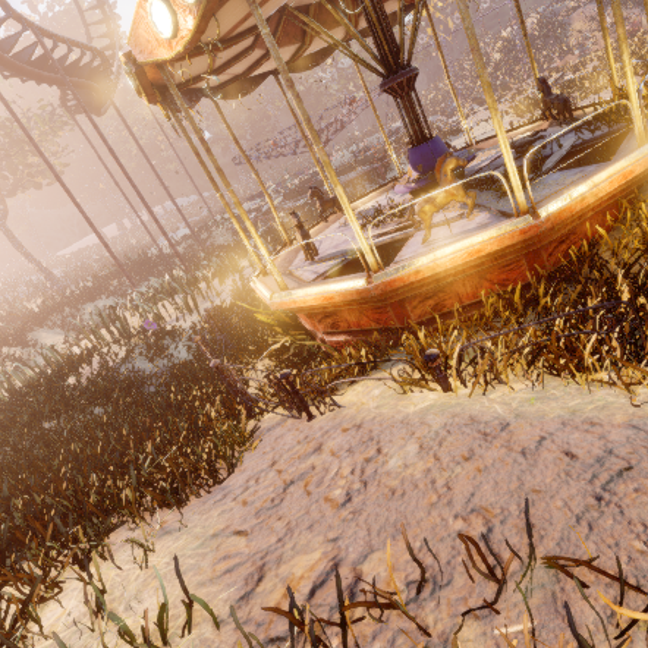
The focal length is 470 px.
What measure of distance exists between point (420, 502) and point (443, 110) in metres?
51.2

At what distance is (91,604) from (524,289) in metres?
5.44

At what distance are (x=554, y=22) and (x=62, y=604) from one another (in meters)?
54.3

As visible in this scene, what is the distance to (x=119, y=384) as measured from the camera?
11.1m

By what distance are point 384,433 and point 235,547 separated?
1489mm

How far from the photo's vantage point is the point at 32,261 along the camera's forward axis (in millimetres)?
36889

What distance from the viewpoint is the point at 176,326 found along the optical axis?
13.6 m

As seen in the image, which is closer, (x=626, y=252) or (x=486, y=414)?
(x=486, y=414)

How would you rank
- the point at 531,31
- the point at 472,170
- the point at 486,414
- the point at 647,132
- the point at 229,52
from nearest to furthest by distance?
1. the point at 486,414
2. the point at 647,132
3. the point at 229,52
4. the point at 472,170
5. the point at 531,31

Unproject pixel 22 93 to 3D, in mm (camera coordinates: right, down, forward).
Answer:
(-43133, -33384, 74814)

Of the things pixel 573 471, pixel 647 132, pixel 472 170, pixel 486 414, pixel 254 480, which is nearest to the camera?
pixel 573 471

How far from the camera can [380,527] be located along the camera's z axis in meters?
2.94

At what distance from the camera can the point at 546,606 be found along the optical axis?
1971 mm

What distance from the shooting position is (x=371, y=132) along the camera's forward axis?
54815mm

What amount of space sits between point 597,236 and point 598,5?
5.11m

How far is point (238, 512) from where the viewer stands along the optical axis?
4076 mm

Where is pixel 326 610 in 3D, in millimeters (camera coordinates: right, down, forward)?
(22, 1568, 2530)

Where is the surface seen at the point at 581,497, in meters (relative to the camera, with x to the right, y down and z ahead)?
(1.40, 0.95, 2.38)

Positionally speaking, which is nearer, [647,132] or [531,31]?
[647,132]

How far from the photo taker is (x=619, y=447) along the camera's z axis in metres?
2.62

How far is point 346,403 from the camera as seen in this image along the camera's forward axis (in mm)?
5575

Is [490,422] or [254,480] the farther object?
[254,480]

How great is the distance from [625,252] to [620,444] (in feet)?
11.5
